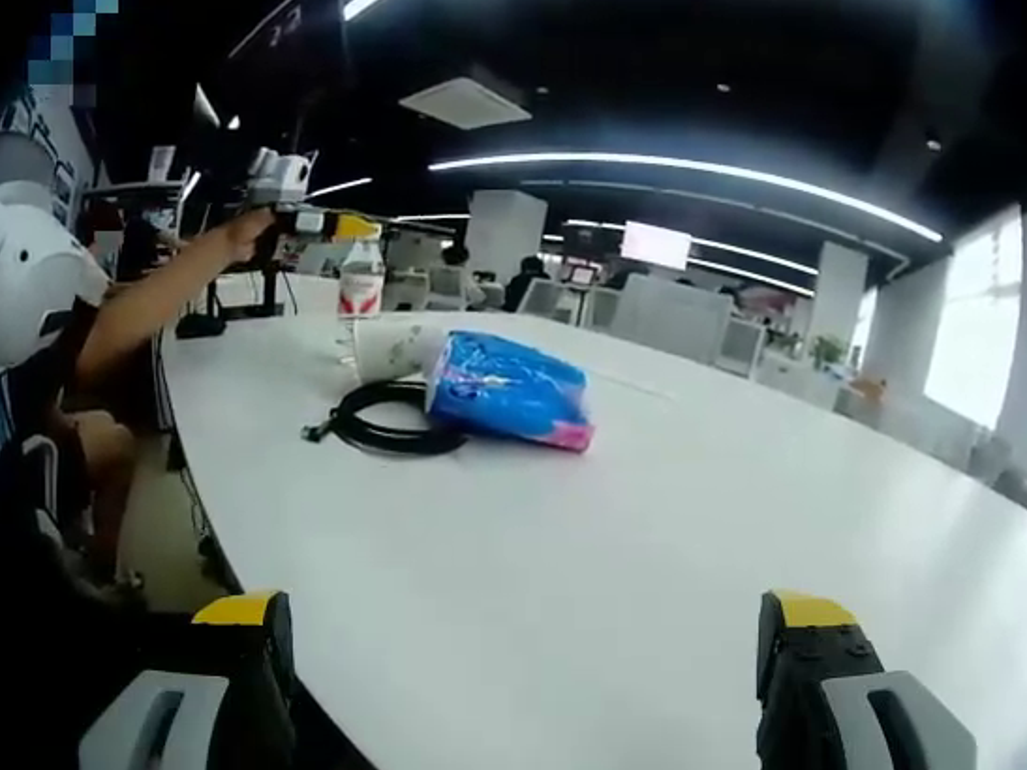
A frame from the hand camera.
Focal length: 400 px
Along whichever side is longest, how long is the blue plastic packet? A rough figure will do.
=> 13 cm
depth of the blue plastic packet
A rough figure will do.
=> 31 cm
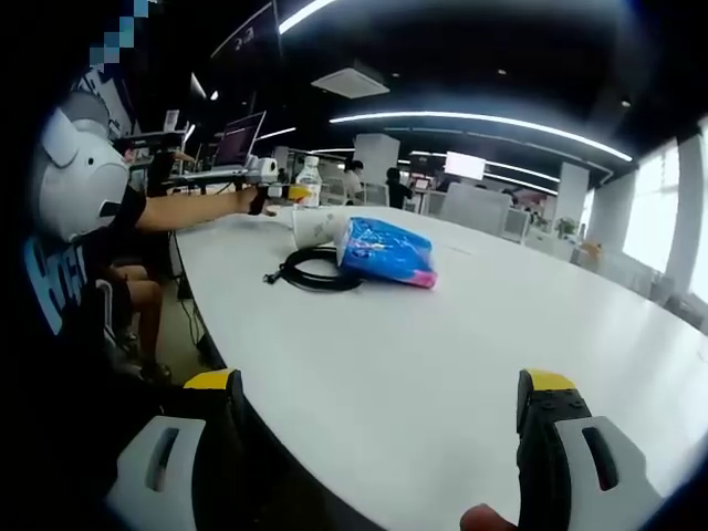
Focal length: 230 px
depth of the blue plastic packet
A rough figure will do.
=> 31 cm
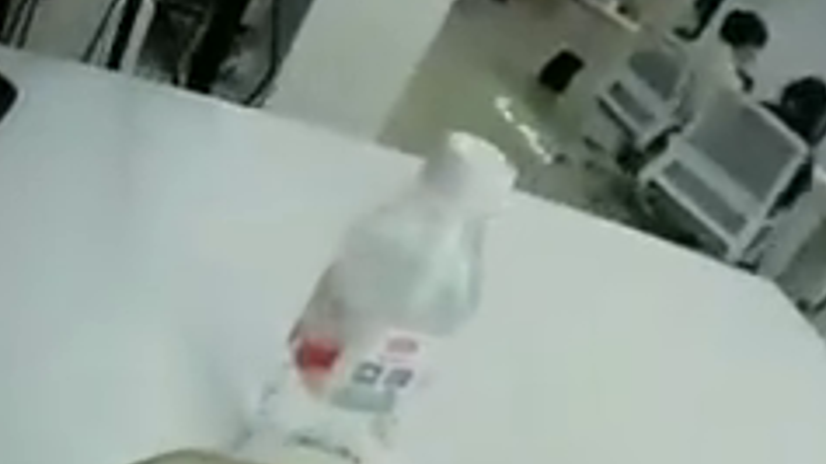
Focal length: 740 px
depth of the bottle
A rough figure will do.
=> 27 cm
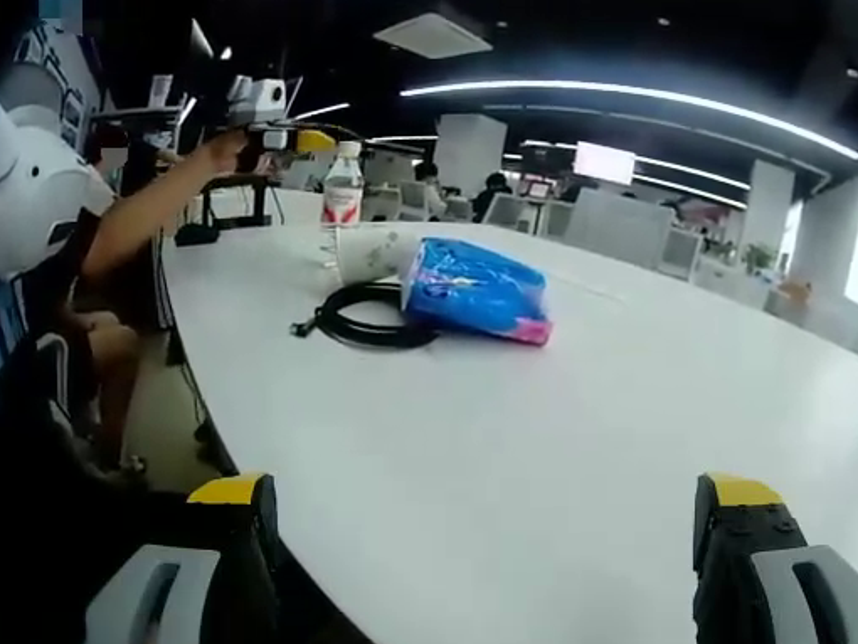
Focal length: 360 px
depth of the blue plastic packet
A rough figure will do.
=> 31 cm
